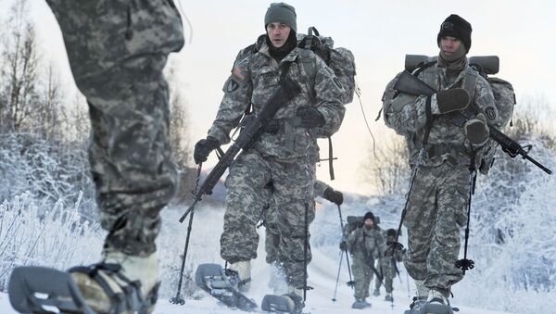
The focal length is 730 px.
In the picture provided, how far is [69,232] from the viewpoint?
6848mm

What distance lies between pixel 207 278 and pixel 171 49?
3472 millimetres

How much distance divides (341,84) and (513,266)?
12170mm

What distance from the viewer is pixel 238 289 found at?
539cm

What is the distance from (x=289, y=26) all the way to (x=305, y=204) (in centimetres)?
146

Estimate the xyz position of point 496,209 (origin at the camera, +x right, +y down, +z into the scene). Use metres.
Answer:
(7.55, 1.83, 25.39)

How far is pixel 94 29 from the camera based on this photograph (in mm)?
1822

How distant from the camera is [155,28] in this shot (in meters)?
1.86

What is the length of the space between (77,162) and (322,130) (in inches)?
948

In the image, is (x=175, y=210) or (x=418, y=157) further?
(x=175, y=210)

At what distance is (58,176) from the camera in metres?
27.0

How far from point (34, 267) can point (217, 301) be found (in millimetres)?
4386

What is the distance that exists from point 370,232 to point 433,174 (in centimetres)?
1008

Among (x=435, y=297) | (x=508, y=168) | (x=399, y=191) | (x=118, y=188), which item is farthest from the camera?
(x=399, y=191)

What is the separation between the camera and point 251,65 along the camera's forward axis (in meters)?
5.92

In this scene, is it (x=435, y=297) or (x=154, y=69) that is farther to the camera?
(x=435, y=297)

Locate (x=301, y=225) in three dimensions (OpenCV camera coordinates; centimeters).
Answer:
(20, 57, 607)

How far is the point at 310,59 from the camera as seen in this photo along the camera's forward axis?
588cm

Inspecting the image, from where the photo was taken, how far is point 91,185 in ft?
88.0

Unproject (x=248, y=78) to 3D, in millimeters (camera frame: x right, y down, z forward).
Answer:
(-237, -638, 5945)

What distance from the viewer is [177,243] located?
19.8 m

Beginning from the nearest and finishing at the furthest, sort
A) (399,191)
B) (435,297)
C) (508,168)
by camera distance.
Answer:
1. (435,297)
2. (508,168)
3. (399,191)

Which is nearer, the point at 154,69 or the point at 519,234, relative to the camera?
the point at 154,69
